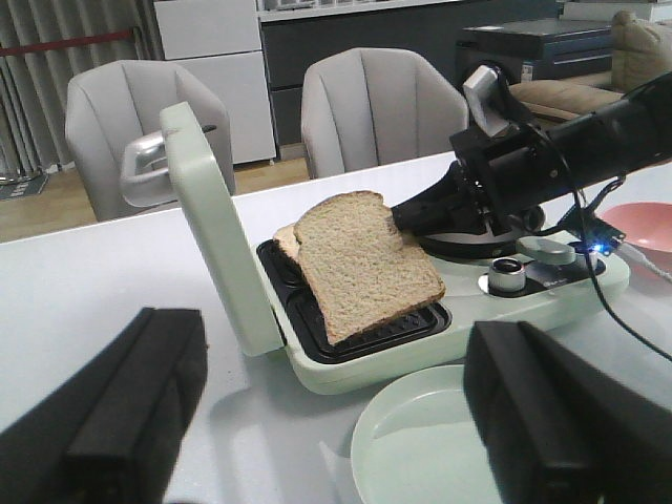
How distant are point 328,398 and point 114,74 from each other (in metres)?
1.477

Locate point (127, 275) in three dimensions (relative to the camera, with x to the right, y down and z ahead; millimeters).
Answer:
(-283, 63, 699)

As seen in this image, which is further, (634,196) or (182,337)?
(634,196)

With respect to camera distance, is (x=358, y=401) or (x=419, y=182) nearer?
(x=358, y=401)

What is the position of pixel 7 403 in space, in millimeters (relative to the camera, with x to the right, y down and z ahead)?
(-313, 166, 493)

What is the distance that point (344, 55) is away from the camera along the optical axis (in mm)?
1455

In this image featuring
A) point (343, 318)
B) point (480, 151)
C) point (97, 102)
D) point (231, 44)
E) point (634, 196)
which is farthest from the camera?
point (231, 44)

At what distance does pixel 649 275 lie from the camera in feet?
1.887

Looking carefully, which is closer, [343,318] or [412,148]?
[343,318]

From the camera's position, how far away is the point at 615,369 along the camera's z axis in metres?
0.469

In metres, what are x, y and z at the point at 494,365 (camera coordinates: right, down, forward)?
(0.030, 0.026, 0.098)

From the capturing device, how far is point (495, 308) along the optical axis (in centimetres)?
46.7

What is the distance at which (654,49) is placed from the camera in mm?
1797

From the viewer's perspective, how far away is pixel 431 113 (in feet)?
4.757

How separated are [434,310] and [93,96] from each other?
4.712 ft

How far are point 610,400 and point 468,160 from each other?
350 mm

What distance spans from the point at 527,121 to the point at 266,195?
58.1 cm

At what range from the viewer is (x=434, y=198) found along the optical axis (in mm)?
447

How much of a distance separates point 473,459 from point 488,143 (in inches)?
9.66

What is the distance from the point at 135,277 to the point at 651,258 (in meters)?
0.620

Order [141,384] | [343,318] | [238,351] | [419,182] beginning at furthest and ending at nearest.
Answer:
[419,182] > [238,351] > [343,318] > [141,384]

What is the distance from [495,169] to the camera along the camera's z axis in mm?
416

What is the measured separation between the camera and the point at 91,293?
26.26 inches
